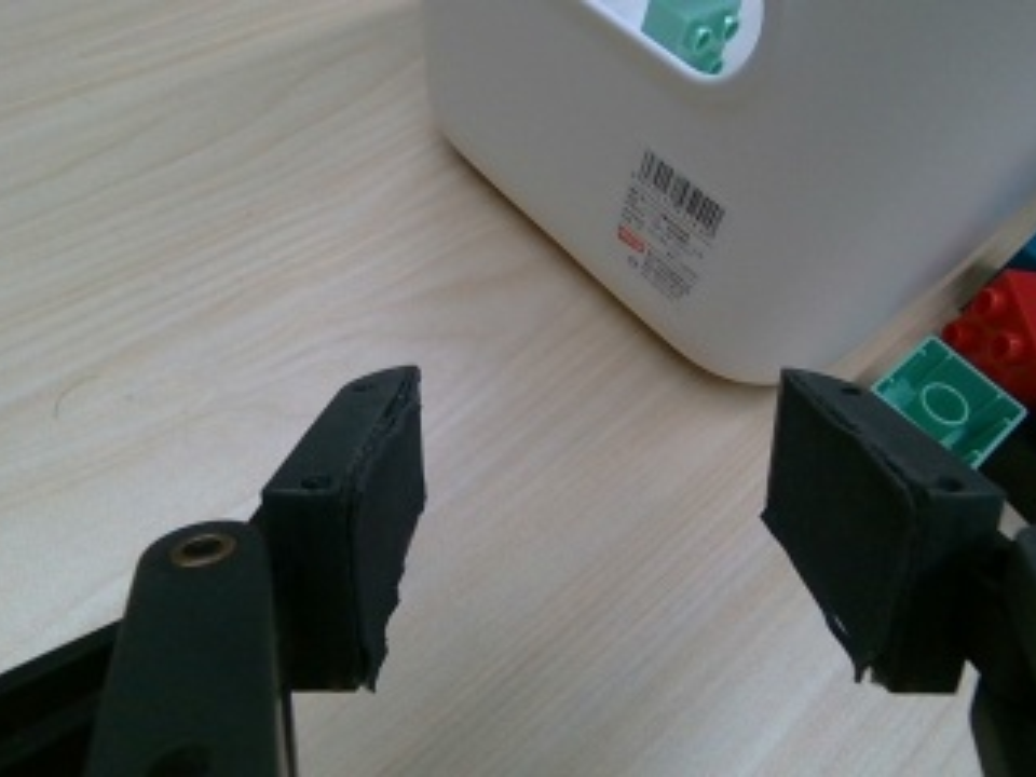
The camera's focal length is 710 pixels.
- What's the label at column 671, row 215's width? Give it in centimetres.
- 2.5 centimetres
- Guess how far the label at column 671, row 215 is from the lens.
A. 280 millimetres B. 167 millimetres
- B
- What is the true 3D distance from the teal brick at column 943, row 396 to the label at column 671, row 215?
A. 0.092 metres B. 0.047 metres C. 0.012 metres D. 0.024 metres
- A
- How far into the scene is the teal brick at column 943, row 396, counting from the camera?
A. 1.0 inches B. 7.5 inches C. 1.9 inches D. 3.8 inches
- B
